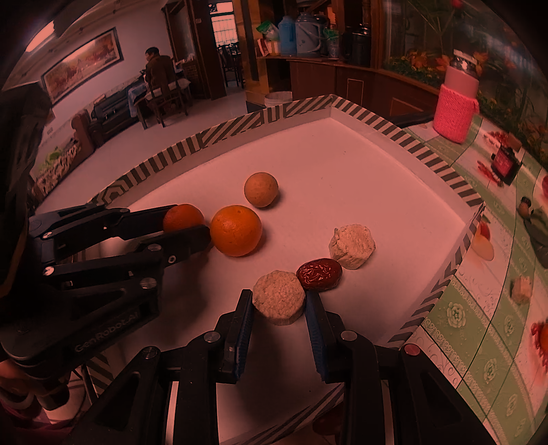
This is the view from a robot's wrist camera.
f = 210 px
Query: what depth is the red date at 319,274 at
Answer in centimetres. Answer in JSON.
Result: {"estimate_cm": 11.9}
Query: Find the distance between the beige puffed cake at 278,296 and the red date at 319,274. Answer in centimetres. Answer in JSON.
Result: {"estimate_cm": 2.7}
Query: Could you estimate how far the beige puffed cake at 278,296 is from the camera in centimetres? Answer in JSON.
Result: {"estimate_cm": 11.3}
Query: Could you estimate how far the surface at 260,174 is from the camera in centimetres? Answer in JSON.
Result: {"estimate_cm": 15.4}
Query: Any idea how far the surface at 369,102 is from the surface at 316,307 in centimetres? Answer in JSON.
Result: {"estimate_cm": 143.7}
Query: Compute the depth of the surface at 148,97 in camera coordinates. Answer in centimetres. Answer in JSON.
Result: {"estimate_cm": 195.1}
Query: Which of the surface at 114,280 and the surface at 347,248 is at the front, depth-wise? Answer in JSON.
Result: {"estimate": "surface at 114,280"}
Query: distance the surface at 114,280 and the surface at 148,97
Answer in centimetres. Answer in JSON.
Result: {"estimate_cm": 318.2}
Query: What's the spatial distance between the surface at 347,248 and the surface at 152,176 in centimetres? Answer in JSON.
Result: {"estimate_cm": 18.1}
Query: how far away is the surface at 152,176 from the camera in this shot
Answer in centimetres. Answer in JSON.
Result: {"estimate_cm": 17.0}
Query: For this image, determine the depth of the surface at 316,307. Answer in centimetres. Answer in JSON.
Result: {"estimate_cm": 9.9}
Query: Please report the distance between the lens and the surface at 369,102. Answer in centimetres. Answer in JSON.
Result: {"estimate_cm": 102.8}
